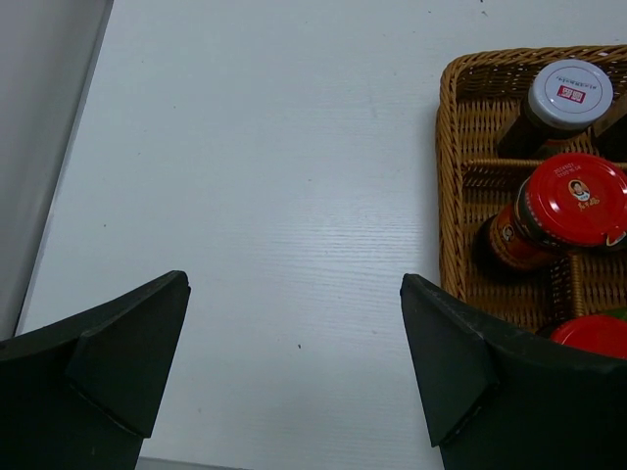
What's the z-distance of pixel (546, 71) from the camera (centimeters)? 32 centimeters.
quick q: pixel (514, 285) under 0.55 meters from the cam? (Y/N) Y.
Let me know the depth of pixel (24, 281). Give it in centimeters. 45 centimeters.
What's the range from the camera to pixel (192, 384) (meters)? 0.38 meters.
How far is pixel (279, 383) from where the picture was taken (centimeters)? 37 centimeters.
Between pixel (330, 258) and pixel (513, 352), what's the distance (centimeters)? 33 centimeters.
